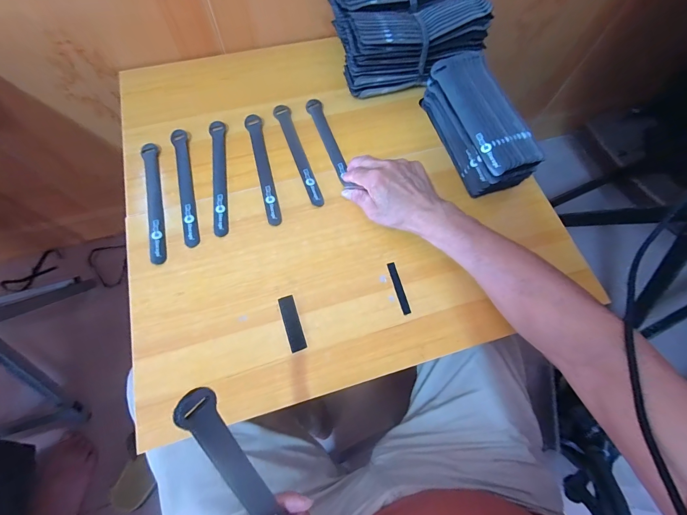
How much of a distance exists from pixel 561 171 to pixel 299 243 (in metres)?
1.119

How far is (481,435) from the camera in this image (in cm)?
42.2

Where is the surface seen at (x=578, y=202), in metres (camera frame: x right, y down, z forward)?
(0.851, -0.201, 1.156)

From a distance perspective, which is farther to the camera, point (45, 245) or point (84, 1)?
point (45, 245)

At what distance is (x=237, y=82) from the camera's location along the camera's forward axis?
1.786 ft

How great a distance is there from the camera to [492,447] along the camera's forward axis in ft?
1.356

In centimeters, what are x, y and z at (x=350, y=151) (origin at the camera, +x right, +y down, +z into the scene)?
(1.1, -16.8, 50.2)

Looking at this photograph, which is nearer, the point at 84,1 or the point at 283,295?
the point at 283,295

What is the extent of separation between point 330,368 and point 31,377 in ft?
2.347

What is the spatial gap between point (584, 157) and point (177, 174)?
135.2cm

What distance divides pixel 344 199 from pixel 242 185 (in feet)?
0.505

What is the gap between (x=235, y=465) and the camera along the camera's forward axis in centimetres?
24.4

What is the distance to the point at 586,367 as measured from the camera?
30.9cm

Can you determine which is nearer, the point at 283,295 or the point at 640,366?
the point at 640,366

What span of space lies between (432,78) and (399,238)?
25.2 cm

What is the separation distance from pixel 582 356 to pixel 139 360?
1.555 ft

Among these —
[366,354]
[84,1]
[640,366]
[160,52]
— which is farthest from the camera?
[160,52]

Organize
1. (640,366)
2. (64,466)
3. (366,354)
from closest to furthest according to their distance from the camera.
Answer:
(640,366), (366,354), (64,466)

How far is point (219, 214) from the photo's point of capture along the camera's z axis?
45.3 cm

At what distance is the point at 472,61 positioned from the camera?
466 millimetres

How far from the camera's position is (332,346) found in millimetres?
390

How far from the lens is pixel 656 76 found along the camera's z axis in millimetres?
1037

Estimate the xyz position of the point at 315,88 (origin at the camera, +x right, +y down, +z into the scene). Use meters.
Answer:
(-0.050, -0.304, 0.571)
